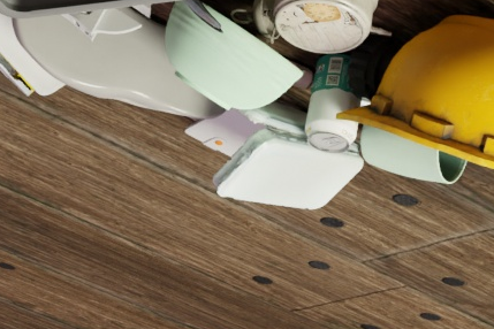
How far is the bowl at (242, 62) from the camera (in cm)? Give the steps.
Opposite edges: (171, 8), (288, 90)
Physical span ≈ 14.4 cm
Apparent span = √((288 - 171)² + (90 - 8)²) = 143 px
Focal length ≈ 1060 px
Distance from the camera = focal length × physical span / apparent span = 1060 × 14.4 / 143 = 106.7 cm
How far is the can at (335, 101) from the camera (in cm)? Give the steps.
Opposite edges: (336, 54), (330, 152)
Physical span ≈ 10.5 cm
Apparent span = √((336 - 330)² + (152 - 54)²) = 98 px
Distance from the camera = focal length × physical span / apparent span = 1060 × 10.5 / 98 = 113.6 cm
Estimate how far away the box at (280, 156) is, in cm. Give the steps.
Opposite edges: (246, 113), (360, 171)
Physical span ≈ 14.4 cm
Apparent span = √((360 - 246)² + (171 - 113)²) = 128 px
Distance from the camera = focal length × physical span / apparent span = 1060 × 14.4 / 128 = 119.2 cm
